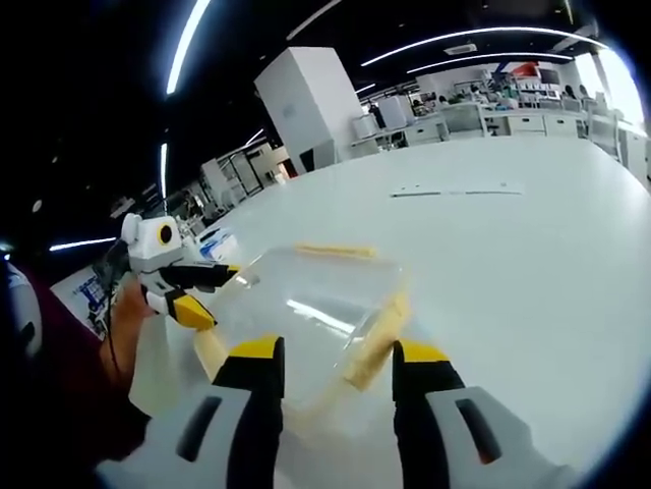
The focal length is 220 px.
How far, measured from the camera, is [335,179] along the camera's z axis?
0.89 meters

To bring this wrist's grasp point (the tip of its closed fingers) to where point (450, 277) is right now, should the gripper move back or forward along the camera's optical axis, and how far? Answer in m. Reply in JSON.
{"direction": "forward", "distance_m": 0.094}

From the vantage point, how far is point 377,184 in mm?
598

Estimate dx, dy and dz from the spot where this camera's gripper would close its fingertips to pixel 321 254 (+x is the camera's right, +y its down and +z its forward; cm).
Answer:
(-2.8, -5.0, 8.7)

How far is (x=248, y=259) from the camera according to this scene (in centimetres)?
52.0

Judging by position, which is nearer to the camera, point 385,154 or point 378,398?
point 378,398

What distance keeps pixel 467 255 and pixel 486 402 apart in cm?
22.2

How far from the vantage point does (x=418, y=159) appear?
2.254ft

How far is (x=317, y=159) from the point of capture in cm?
191.3

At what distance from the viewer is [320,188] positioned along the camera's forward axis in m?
0.85

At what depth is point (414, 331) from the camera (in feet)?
0.61

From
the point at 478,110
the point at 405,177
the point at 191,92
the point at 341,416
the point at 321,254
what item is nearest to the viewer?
the point at 341,416

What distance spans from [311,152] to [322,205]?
2.60 meters

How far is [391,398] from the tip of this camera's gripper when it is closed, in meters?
0.07

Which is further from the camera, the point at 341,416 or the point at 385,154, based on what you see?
the point at 385,154

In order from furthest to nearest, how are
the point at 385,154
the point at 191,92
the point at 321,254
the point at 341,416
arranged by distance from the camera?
the point at 191,92, the point at 385,154, the point at 321,254, the point at 341,416

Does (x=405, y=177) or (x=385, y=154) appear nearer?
(x=405, y=177)

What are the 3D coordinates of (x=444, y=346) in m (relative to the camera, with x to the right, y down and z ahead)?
(0.092, 0.086, 0.160)

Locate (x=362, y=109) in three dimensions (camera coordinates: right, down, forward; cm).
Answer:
(40.2, -238.7, 312.5)

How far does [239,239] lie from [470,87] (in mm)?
7337

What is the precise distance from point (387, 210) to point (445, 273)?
0.23 metres

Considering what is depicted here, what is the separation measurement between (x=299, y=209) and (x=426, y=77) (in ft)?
23.53

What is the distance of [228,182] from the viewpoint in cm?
544.5

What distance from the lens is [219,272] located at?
26.4cm

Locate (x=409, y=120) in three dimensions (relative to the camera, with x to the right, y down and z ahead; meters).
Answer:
(0.835, -1.522, 2.139)

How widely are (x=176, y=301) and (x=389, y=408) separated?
223 mm

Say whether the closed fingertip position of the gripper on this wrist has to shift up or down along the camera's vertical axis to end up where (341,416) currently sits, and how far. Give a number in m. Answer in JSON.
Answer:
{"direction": "down", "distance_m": 0.085}
